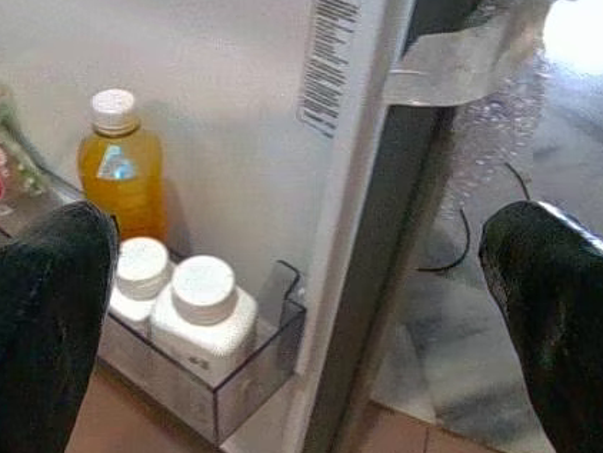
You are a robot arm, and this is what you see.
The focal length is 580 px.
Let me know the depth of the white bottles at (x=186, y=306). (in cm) about 37.0 cm
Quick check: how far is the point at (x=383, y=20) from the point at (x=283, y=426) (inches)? about 16.3 in
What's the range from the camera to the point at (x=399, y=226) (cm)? about 35.6 cm
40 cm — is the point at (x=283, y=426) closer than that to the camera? nope
